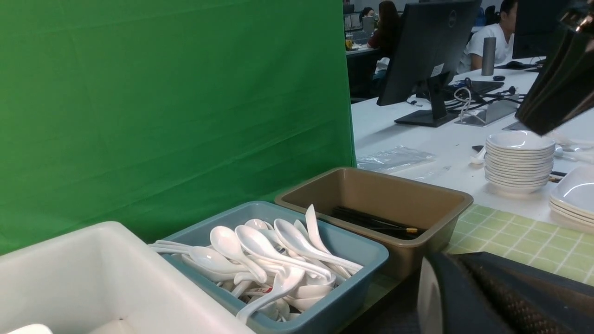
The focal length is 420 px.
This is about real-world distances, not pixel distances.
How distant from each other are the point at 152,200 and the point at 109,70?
210mm

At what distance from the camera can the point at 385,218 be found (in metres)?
0.886

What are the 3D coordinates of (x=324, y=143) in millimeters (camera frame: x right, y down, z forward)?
(57, -64, 941)

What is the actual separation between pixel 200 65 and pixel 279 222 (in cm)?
29.0

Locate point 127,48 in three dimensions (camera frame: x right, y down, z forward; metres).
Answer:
(-0.246, -0.178, 0.605)

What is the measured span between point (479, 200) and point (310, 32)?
0.527 meters

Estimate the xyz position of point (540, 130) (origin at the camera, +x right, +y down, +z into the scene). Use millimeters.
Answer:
(179, -31, 313)

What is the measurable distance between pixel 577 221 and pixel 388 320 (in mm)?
462

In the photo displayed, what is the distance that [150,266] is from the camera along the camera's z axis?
499 millimetres

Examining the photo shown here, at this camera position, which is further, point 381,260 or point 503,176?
point 503,176

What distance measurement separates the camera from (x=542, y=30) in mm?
2465

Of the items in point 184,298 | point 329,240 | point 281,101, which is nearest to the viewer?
point 184,298

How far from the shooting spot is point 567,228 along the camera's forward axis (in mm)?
789

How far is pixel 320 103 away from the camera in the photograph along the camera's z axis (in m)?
0.905

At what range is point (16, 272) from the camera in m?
0.538

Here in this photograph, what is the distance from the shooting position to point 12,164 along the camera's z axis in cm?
54.2

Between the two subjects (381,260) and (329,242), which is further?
(329,242)

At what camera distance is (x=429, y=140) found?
1.429 metres

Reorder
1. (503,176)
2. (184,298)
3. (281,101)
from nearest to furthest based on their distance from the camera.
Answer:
(184,298), (281,101), (503,176)

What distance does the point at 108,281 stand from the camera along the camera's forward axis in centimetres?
60.5

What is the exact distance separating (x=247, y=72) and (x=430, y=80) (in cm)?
114.1

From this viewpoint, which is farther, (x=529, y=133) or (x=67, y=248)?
(x=529, y=133)

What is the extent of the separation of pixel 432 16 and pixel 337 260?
109.7 cm
